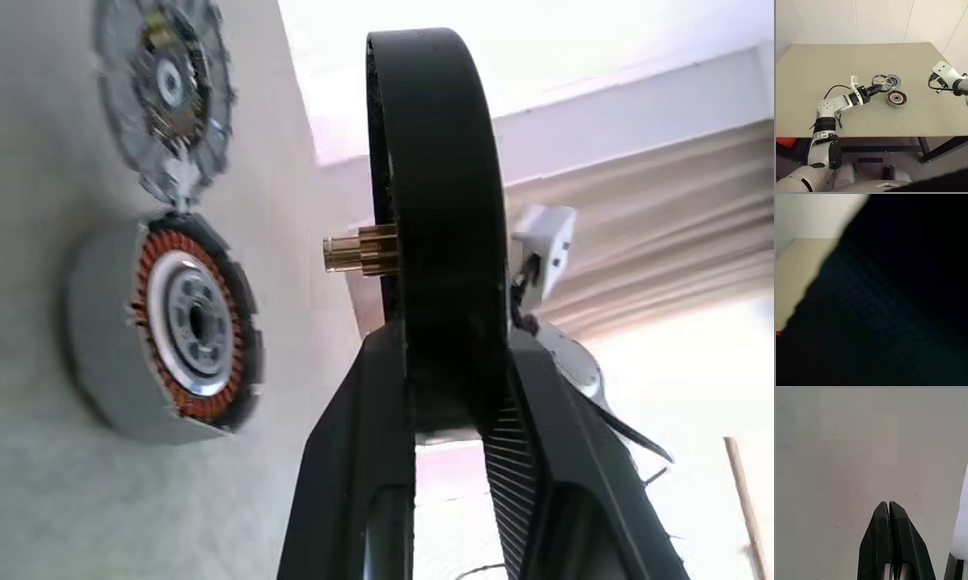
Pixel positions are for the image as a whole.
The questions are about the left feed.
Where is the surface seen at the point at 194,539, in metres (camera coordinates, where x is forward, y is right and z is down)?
(0.183, -0.076, 0.097)

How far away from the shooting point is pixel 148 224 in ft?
0.53

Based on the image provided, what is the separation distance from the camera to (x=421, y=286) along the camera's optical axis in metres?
0.07

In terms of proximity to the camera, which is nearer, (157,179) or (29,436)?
(29,436)

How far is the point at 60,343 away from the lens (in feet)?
0.46

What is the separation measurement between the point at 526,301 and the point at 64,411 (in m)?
0.25

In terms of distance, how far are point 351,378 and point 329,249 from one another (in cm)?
3.4

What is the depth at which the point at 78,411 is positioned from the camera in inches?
5.53

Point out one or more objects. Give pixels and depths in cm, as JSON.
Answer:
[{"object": "small brass pinion", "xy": [360, 253], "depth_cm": 9.8}]

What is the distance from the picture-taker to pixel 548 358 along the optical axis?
8.1 cm

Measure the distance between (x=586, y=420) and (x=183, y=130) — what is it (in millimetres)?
183

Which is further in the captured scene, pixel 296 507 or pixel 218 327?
pixel 218 327

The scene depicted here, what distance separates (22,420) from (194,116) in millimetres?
129

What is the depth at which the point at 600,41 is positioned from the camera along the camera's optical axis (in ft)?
3.46

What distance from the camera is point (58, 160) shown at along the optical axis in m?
0.16

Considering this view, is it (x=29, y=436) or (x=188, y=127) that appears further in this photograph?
(x=188, y=127)

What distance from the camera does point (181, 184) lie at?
0.614ft

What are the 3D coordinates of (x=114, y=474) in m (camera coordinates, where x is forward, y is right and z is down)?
(0.148, -0.087, 0.058)
